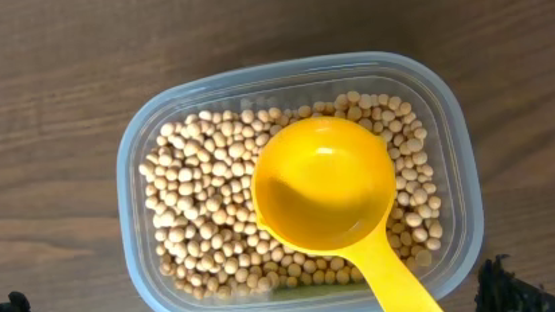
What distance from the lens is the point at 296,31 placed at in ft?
0.932

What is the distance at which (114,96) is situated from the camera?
28.6 cm

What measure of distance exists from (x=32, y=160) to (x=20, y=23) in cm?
10.0

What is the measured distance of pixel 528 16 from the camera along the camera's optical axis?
0.278 metres

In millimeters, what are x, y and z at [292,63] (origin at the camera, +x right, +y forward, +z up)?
(6, 207, 43)

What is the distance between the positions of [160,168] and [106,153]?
9.1cm

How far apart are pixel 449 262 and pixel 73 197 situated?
227mm

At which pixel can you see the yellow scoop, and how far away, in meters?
(325, 183), 0.217 meters

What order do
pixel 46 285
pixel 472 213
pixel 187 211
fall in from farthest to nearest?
1. pixel 46 285
2. pixel 187 211
3. pixel 472 213

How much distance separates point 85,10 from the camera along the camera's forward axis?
29.6cm

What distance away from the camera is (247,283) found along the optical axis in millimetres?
208

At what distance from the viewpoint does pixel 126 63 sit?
28.9 centimetres

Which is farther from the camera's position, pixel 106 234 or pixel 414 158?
pixel 106 234

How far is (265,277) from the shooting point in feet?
0.697

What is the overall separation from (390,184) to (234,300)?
88 mm

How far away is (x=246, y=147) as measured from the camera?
225 millimetres

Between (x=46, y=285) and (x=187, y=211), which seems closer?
(x=187, y=211)

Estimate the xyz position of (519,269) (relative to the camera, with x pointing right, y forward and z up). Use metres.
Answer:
(0.136, 0.256, -0.065)

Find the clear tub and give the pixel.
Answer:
[461,159]
